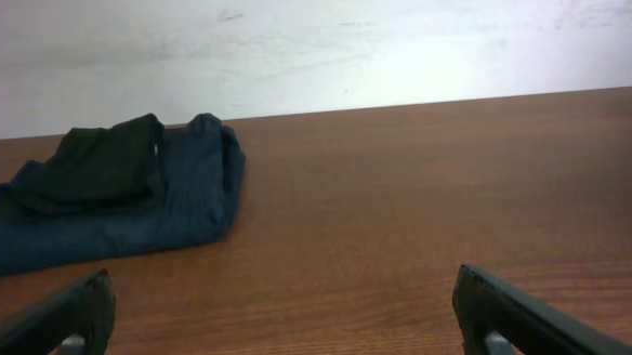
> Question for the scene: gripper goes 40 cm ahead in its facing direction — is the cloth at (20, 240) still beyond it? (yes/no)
no
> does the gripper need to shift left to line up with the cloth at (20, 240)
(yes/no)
yes
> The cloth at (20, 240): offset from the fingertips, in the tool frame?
24.7 cm left, 13.6 cm down, 18.5 cm forward
